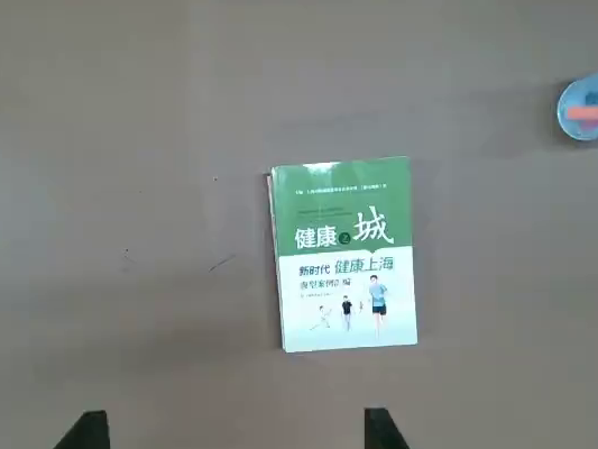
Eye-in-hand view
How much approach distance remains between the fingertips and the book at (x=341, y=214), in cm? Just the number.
40.4

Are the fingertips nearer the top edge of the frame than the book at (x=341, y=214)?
no

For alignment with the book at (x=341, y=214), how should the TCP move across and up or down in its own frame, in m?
0.105 to the right and 0.064 up

